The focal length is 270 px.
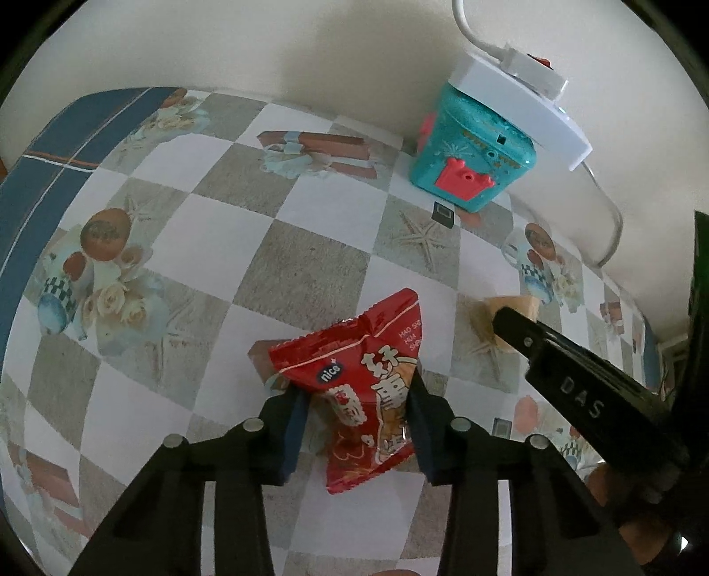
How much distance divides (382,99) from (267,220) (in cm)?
16.4

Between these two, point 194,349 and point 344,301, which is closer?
point 194,349

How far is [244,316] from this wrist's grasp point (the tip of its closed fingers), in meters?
0.065

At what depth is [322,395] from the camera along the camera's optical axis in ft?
0.343

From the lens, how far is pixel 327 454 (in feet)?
0.407

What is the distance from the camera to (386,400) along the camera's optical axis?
0.105 m

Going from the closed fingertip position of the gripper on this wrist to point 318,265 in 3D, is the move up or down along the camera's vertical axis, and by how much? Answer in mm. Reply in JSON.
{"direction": "up", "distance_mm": 58}

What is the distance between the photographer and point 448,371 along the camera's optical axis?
0.519 feet

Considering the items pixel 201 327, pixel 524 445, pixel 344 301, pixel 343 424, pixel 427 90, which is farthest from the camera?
pixel 427 90

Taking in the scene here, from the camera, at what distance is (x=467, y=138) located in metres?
0.146

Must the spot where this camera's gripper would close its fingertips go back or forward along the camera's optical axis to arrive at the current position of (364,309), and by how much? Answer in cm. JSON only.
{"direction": "forward", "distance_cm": 2.7}

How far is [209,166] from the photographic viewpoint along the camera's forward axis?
162 mm

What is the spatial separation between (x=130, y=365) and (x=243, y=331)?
7.1cm

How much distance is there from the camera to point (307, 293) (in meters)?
0.151

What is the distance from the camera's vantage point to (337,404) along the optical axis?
0.342ft

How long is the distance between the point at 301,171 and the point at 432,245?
4.39 inches

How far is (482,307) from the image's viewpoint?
0.602 ft

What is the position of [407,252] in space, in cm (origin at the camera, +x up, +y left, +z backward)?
(3.5, -3.6, -18.0)

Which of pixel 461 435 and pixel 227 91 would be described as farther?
pixel 227 91

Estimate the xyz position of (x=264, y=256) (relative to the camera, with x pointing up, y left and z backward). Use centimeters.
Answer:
(2.8, 5.2, -15.1)

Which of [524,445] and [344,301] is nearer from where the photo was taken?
[524,445]

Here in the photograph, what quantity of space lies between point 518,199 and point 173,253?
0.332 meters

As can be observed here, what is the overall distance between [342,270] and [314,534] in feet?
0.506

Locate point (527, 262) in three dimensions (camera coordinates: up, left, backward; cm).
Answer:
(4.0, -16.8, -22.1)

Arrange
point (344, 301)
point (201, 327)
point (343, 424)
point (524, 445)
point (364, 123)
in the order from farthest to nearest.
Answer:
point (364, 123), point (344, 301), point (201, 327), point (343, 424), point (524, 445)

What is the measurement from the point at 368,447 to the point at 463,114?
19.8cm

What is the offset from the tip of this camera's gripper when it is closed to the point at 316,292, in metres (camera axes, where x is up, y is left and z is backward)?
(0.042, 0.021, -0.022)
